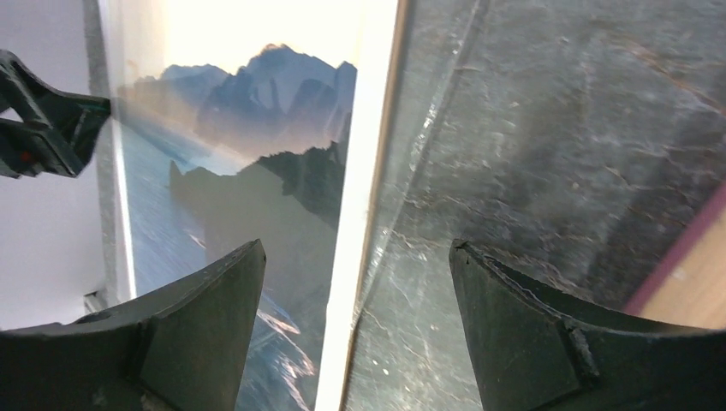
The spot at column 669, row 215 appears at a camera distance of 10.8 centimetres.
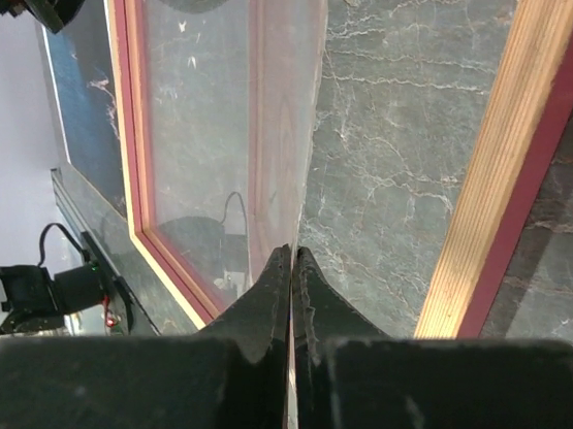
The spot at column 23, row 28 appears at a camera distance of 72.8 centimetres.
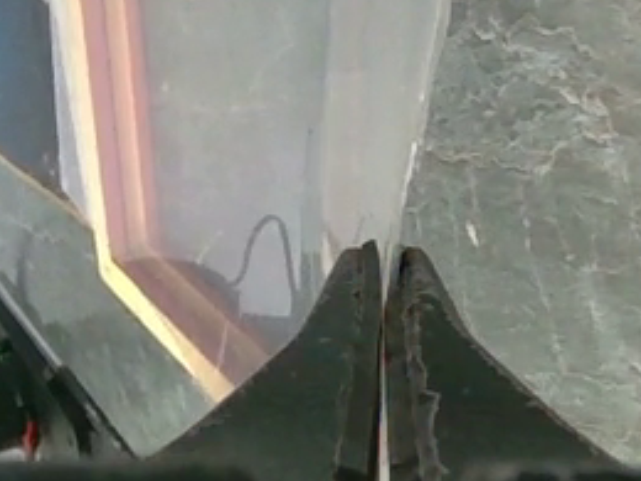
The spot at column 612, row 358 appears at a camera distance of 21.9 centimetres.
